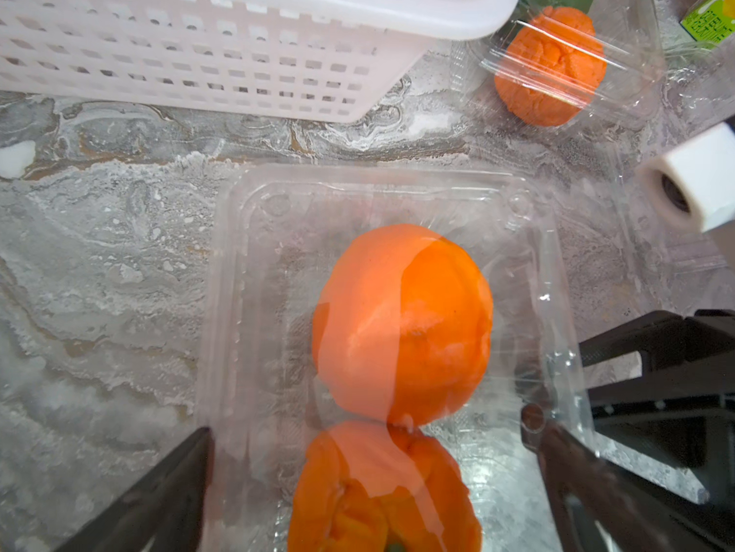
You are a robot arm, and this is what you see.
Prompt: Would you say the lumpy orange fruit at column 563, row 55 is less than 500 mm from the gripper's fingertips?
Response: Yep.

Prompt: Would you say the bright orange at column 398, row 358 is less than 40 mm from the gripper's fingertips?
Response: Yep.

